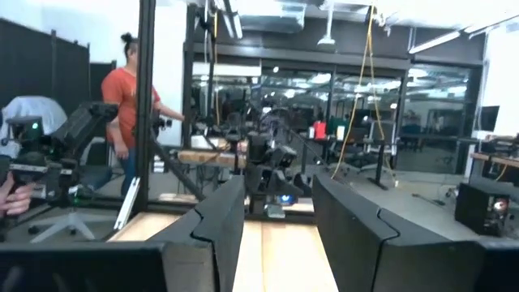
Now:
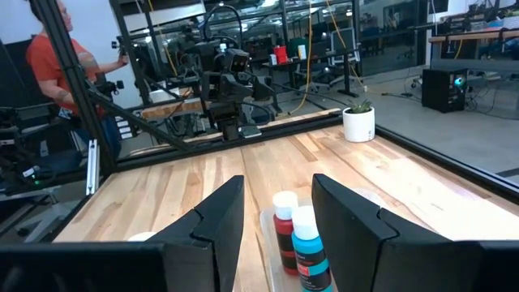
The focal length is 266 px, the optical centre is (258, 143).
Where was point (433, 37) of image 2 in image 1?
[475, 154]
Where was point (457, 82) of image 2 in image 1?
[497, 206]
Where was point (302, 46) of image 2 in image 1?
[342, 128]
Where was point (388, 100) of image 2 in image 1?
[417, 202]
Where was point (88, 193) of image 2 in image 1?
[116, 227]
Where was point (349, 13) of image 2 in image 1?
[394, 106]
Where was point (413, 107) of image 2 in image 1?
[443, 218]
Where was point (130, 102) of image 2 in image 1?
[171, 140]
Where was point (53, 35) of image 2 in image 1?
[140, 85]
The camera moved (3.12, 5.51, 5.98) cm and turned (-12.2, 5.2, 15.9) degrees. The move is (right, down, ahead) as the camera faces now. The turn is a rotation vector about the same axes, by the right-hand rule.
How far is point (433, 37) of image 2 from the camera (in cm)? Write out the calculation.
Same point in image 1: (475, 154)
Lens distortion: small
Without the rotation = (475, 154) rotated by (12.2, -5.2, -15.9) degrees = (432, 43)
Parallax in y = 43 - 37 = 6 px, too small to triangulate
Depth by eye ≈ 338.9 cm
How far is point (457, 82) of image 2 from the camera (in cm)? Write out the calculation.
Same point in image 1: (497, 206)
Lens distortion: small
Without the rotation = (497, 206) rotated by (12.2, -5.2, -15.9) degrees = (456, 87)
Parallax in y = 87 - 82 = 5 px, too small to triangulate
Depth by eye ≈ 299.7 cm
